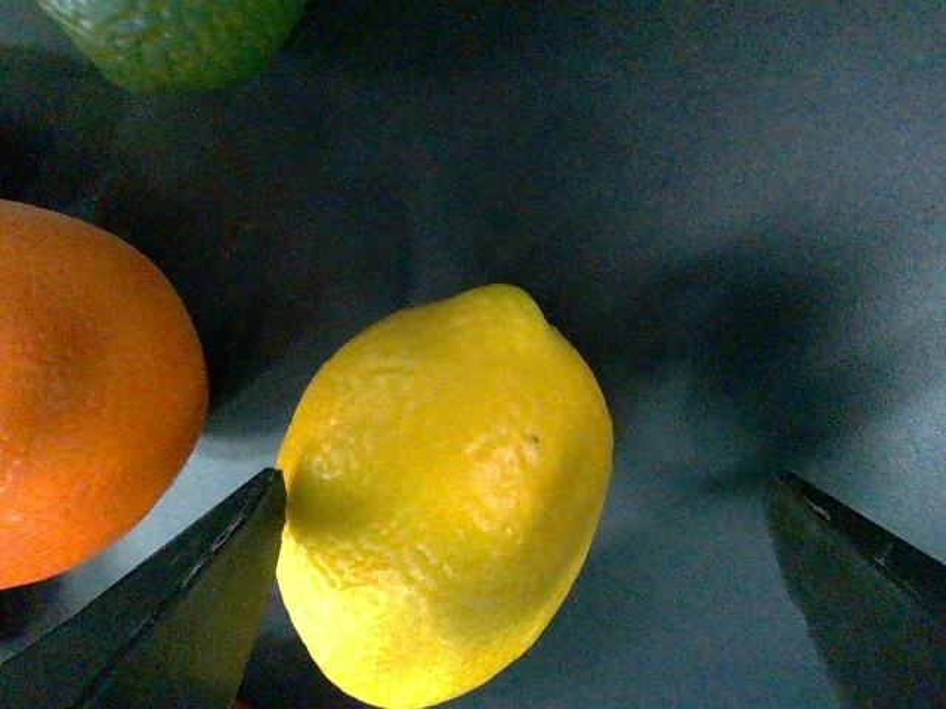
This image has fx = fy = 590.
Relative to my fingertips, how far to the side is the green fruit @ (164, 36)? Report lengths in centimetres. It comes to 6.6 centimetres left.
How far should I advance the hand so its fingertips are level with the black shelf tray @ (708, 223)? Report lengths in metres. Something like 0.052 metres.
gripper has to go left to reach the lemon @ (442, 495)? yes
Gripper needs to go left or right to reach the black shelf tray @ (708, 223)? For the black shelf tray @ (708, 223), it's right.
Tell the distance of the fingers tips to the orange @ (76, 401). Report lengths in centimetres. My estimate: 9.3 centimetres.
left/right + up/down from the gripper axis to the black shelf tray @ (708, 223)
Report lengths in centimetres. Shift 4.4 centimetres right and 3.1 centimetres up.
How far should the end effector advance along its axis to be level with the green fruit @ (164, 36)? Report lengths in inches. About 1.9 inches along the axis.
